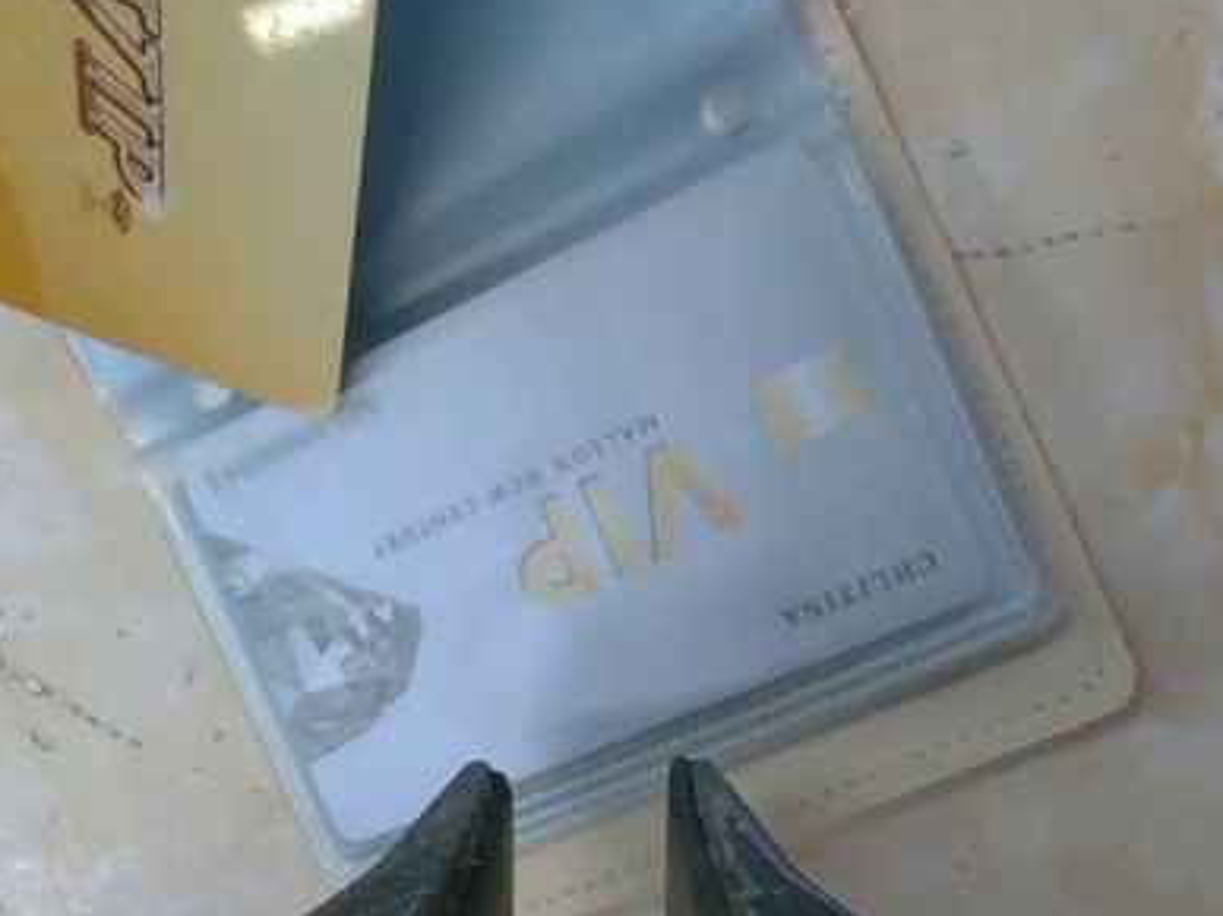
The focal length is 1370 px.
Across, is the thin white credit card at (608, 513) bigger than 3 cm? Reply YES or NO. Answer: YES
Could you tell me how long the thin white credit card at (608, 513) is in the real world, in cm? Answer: 9.0 cm
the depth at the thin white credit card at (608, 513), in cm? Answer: 15.9 cm
